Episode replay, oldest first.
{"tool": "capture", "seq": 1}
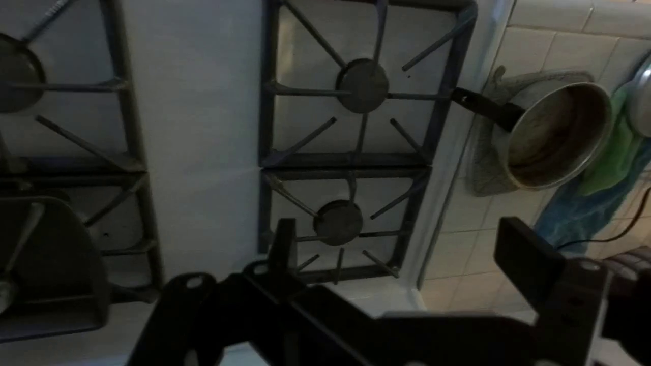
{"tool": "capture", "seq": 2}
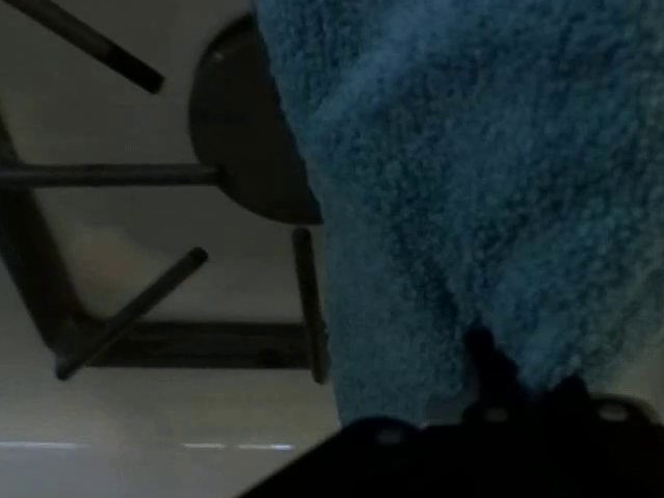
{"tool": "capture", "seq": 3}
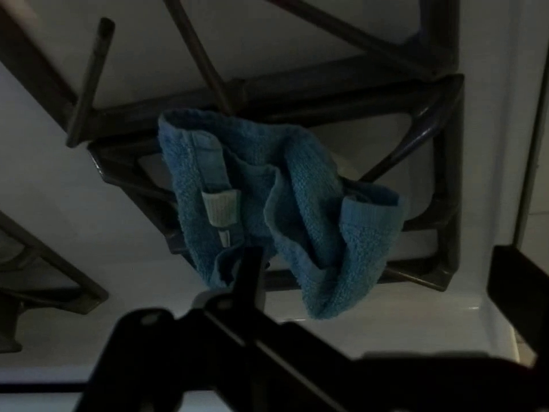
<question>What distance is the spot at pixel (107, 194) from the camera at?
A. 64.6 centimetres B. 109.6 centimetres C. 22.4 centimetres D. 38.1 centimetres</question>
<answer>D. 38.1 centimetres</answer>
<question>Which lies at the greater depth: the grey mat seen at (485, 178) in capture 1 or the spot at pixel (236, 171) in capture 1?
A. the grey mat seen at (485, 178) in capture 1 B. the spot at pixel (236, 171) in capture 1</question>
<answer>A. the grey mat seen at (485, 178) in capture 1</answer>
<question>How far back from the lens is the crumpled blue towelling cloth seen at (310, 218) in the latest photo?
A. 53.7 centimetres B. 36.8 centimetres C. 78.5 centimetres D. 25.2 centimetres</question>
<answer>D. 25.2 centimetres</answer>
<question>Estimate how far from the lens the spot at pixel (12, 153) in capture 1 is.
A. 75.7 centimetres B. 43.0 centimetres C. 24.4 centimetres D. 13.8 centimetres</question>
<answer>B. 43.0 centimetres</answer>
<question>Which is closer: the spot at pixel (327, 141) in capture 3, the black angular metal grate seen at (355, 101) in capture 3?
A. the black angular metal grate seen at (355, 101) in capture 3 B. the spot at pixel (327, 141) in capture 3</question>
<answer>A. the black angular metal grate seen at (355, 101) in capture 3</answer>
